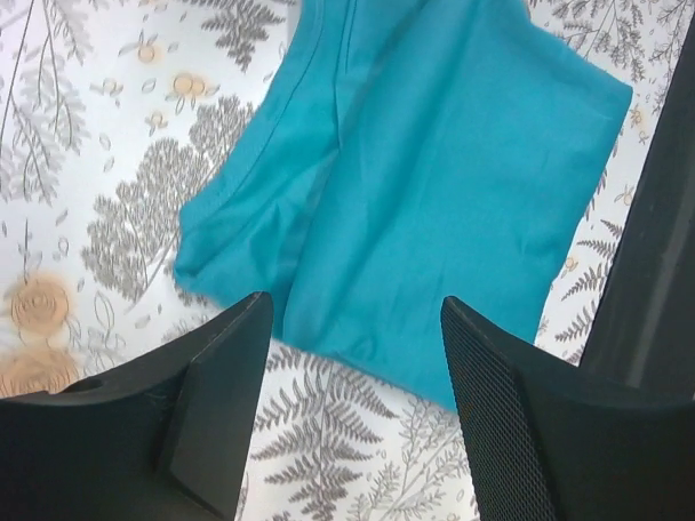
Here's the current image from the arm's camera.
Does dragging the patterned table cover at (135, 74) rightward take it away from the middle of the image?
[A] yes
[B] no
[B]
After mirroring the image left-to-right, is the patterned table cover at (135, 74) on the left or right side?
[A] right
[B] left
[A]
